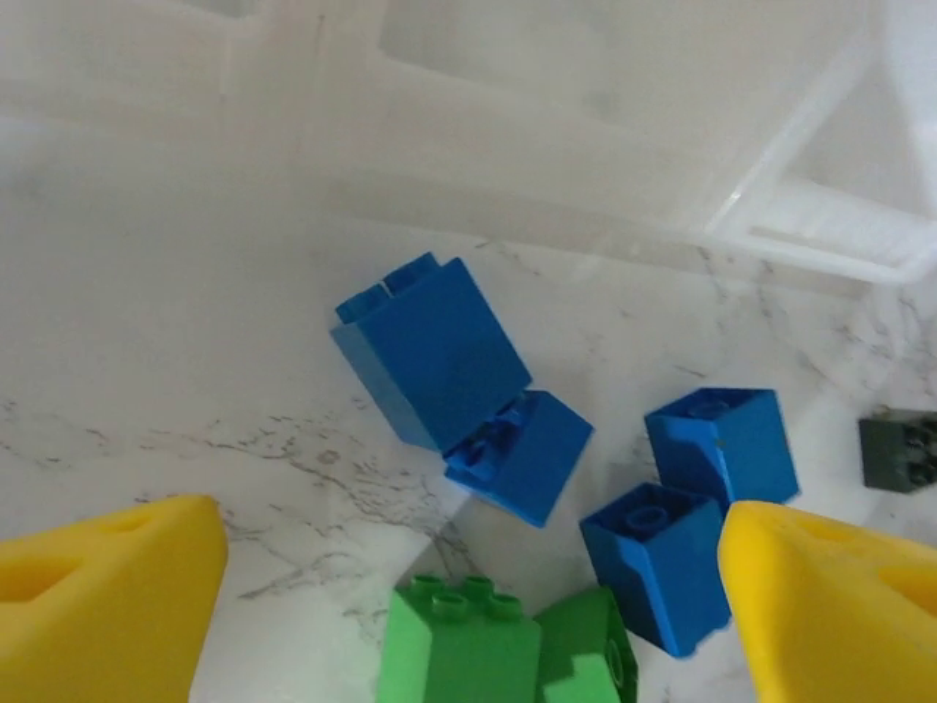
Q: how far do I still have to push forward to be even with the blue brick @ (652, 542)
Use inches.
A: around 1.9 inches
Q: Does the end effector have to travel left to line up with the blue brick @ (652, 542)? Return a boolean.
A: false
